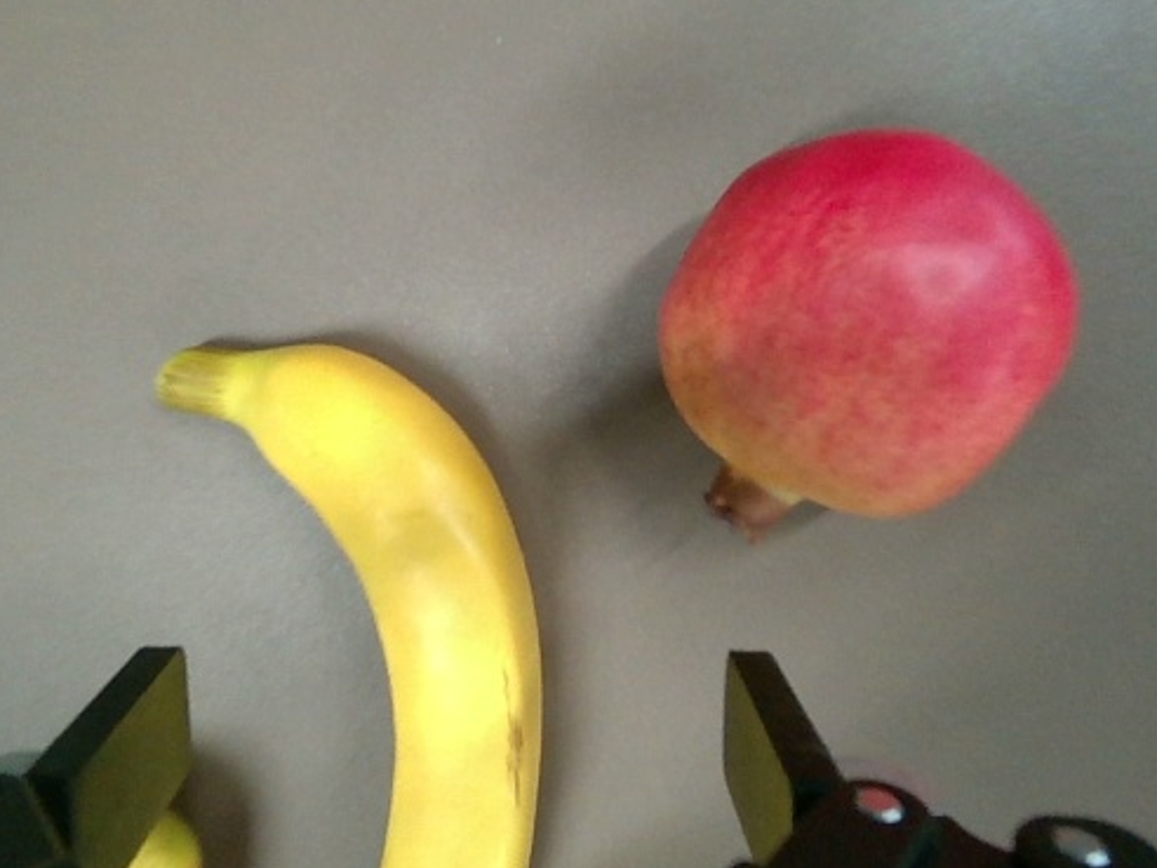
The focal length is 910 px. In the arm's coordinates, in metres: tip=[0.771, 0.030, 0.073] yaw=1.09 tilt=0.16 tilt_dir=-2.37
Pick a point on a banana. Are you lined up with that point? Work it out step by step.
Banana: at (424, 605)
Where the gripper would land: (493, 628)
Gap right in the image ≈ -0.016 m
Gap up in the image ≈ 0.004 m
Image right, in the arm's axes = (cos(yaw), sin(yaw)) = (cos(1.09), sin(1.09)) = (0.462, 0.887)
Image up, in the arm's axes = (-sin(yaw), cos(yaw)) = (-0.887, 0.462)
Move = gap right · image right + gap up · image up = -0.016 · (0.462, 0.887) + 0.004 · (-0.887, 0.462) = (-0.011, -0.012) m
New position = tip + move = (0.771, 0.030) + (-0.011, -0.012) = (0.760, 0.018) m
Distance to move = √((-0.011)² + (-0.012)²) = 0.016 m
Lined up (within 0.02 m)? 0.016 < 0.02, so yes
